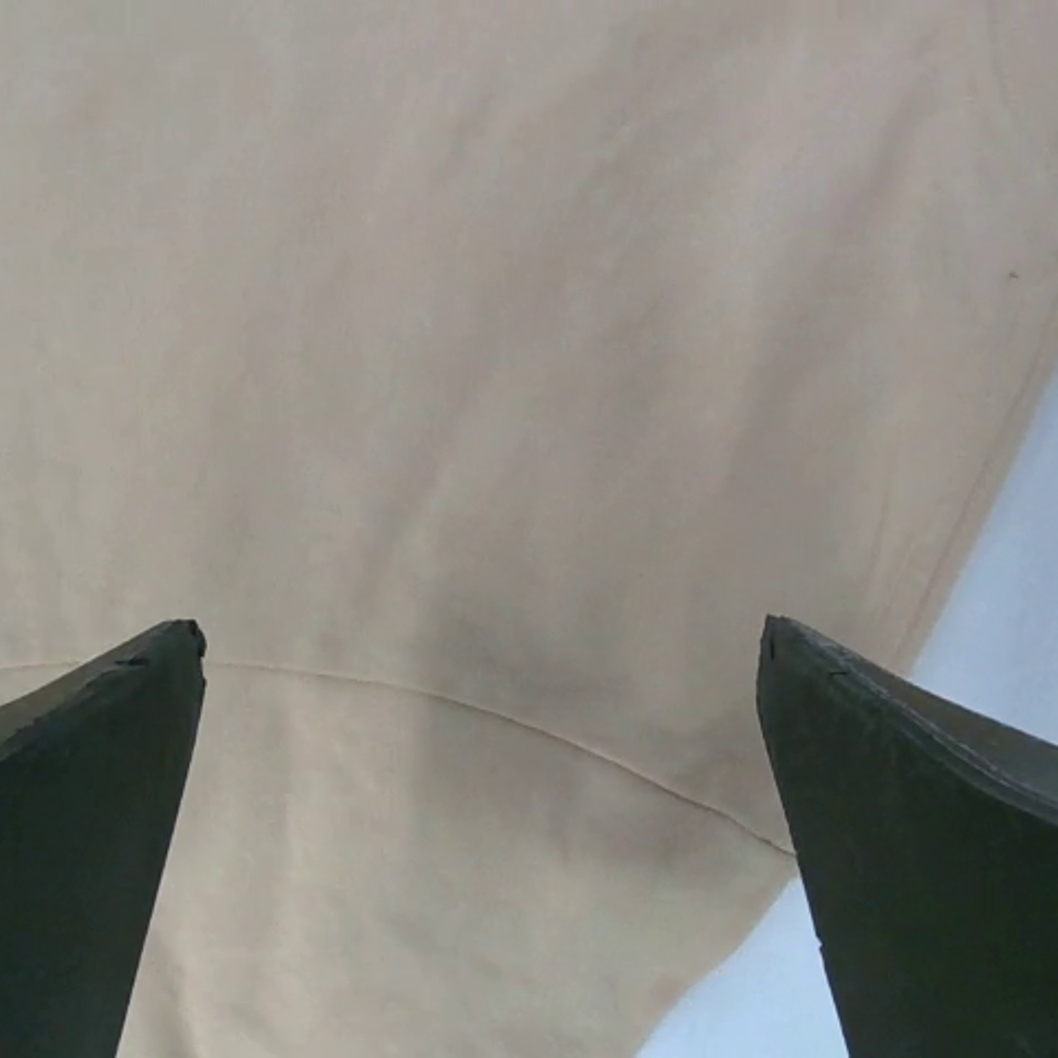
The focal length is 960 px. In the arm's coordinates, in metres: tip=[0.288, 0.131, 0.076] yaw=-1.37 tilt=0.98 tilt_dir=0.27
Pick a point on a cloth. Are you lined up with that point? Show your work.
Cloth: at (393, 331)
Going straight down, the gripper lands at: (512, 635)
Offset right in the picture ≈ -0.027 m
Offset up in the picture ≈ 0.071 m
Picture right, in the arm's axes = (cos(yaw), sin(yaw)) = (cos(-1.37), sin(-1.37)) = (0.199, -0.980)
Picture up, in the arm's axes = (-sin(yaw), cos(yaw)) = (0.980, 0.199)
Move = offset right * picture right + offset up * picture up = -0.027 * (0.199, -0.980) + 0.071 * (0.980, 0.199) = (0.064, 0.041) m
New position = tip + move = (0.288, 0.131) + (0.064, 0.041) = (0.352, 0.172) m
Length of the move = sqrt(0.064^2 + 0.041^2) = 0.076 m
Lined up (within 0.02 m)? 0.076 >= 0.02, so no
